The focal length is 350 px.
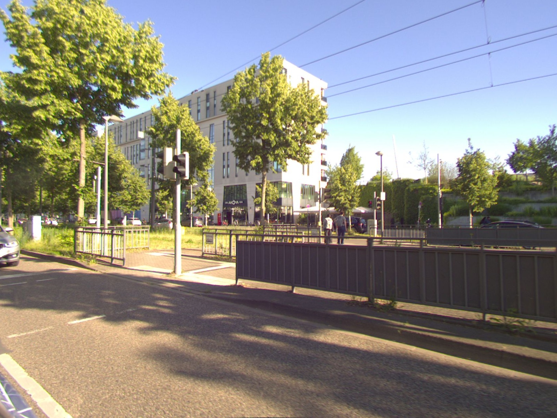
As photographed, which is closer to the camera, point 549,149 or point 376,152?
point 376,152

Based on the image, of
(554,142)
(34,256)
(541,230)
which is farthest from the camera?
(554,142)

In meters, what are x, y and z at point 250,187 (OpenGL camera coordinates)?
(-4.75, 3.52, -57.95)

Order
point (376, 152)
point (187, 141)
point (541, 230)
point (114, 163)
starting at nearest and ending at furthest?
point (541, 230)
point (376, 152)
point (187, 141)
point (114, 163)

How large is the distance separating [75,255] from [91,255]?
1239mm

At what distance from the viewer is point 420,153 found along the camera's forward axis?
166ft

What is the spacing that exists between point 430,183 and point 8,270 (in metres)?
51.6

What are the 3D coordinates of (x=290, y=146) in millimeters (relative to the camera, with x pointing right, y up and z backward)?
(745, 3798, -21665)

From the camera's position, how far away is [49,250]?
12567mm

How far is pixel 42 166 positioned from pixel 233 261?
56.1ft

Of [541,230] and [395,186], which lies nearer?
[541,230]

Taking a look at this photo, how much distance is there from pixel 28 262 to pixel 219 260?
630 centimetres

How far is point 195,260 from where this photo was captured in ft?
36.8

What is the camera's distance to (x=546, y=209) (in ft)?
113

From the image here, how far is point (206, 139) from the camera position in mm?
30533

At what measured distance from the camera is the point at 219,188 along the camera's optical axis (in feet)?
207

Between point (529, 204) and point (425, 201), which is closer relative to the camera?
point (529, 204)

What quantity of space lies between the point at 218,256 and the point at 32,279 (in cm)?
516

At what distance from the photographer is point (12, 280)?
8.08m

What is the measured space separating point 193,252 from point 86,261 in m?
3.99

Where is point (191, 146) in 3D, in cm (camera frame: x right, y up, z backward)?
(-683, 477, -2725)

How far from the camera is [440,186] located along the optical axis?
4757 cm

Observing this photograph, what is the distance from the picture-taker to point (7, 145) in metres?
20.5
